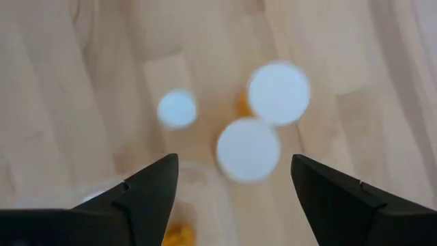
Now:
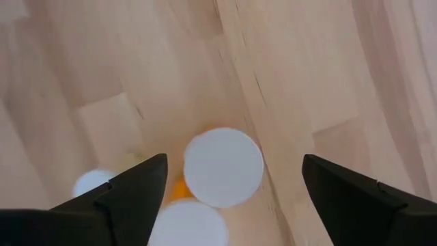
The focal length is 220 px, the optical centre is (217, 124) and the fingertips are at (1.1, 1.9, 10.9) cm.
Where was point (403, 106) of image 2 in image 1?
[408, 79]
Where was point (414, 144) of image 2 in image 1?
[418, 112]
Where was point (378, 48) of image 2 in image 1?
[388, 29]
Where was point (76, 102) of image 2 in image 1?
[141, 58]
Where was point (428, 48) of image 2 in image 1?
[428, 33]
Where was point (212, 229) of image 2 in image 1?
[267, 144]
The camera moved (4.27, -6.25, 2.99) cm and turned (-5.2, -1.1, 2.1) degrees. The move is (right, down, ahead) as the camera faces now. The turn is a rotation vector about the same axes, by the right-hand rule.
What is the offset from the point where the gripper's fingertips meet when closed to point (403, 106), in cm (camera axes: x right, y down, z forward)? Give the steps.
In image 1: (408, 79)
Lens distortion: small
Without the rotation = (408, 79) rotated by (5.2, 1.1, -2.1) degrees = (418, 49)
Disparity in y = 49 - 106 = -57 px
Pixels from centre = 49 - 124 = -75 px
Depth = (focal length * move down - pixels from centre * move ahead) / disparity = (220 * (-6.25) - (-75) * 2.99) / (-57) = (-1375 - (-224.25)) / (-57) = -1150.75 / (-57) = 20.2 cm
Right of the camera ~ 17.3 cm
Down from the camera ~ -1.7 cm
From the fingertips = (right, down, depth) - fingertips = (17.3, -1.7, 20.2) - (1.1, 1.9, 10.9) = (16.2, -3.6, 9.3) cm
Between the fingers? no
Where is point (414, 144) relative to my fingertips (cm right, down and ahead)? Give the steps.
In image 1: (418, 112)
Lens distortion: small
Without the rotation = (418, 112) rotated by (5.2, 1.1, -2.1) degrees = (427, 84)
Disparity in y = 84 - 144 = -60 px
Pixels from centre = 84 - 124 = -40 px
Depth = (focal length * move down - pixels from centre * move ahead) / disparity = (220 * (-6.25) - (-40) * 2.99) / (-60) = (-1375 - (-119.6)) / (-60) = -1255.4 / (-60) = 20.9 cm
Right of the camera ~ 18.9 cm
Down from the camera ~ 2.0 cm
From the fingertips = (right, down, depth) - fingertips = (18.9, 2.0, 20.9) - (1.1, 1.9, 10.9) = (17.8, 0.1, 10.0) cm
Between the fingers? no
